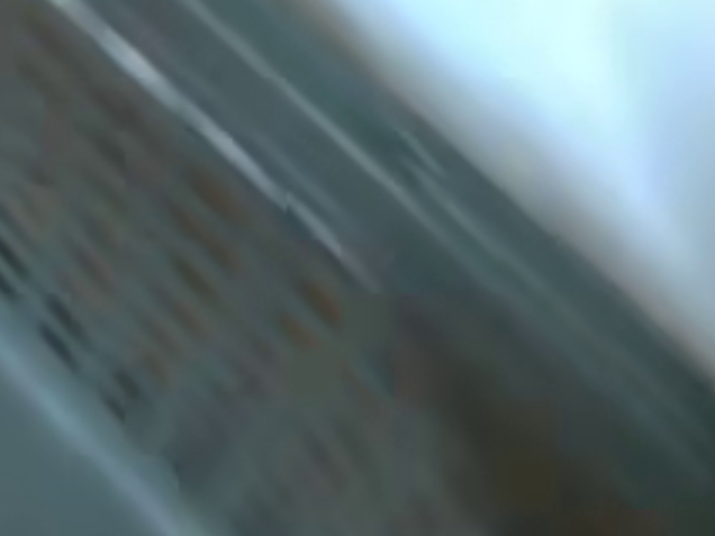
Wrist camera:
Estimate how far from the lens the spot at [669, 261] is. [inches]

around 16.3 inches

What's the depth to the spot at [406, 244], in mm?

around 236 millimeters

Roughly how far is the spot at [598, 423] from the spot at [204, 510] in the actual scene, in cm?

around 22.1 centimeters

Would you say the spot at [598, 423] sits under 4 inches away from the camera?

nope

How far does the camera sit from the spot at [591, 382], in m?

around 0.224 meters

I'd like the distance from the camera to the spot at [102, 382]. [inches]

around 16.1 inches

